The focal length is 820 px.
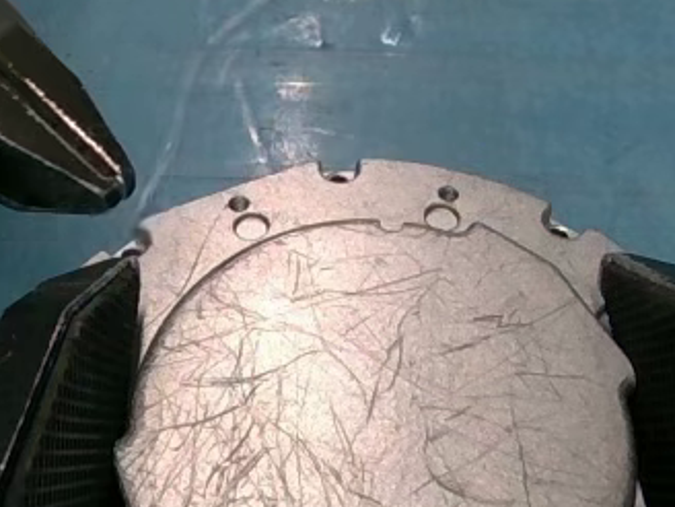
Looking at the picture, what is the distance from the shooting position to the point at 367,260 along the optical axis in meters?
0.094

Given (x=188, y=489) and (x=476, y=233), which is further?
(x=476, y=233)

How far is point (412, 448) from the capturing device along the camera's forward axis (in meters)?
0.077

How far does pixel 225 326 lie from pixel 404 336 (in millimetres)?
19

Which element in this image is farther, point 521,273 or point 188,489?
point 521,273

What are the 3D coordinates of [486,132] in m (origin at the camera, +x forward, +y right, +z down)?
(0.194, 0.035, -0.029)

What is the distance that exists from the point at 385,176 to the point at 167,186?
0.084 m

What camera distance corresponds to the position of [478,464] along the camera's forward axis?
0.253ft

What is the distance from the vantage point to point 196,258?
9.8 cm

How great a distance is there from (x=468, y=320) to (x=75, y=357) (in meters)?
0.041

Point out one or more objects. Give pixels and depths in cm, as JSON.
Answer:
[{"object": "lid", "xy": [385, 440], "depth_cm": 7.7}]

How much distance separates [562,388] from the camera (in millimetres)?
84

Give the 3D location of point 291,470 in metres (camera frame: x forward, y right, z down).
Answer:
(0.074, -0.004, 0.020)

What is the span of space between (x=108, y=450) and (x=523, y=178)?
13.0cm

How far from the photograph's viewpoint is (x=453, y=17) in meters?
0.220

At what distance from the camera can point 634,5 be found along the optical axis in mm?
227

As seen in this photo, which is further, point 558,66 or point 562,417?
point 558,66

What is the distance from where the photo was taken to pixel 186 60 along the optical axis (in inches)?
8.06
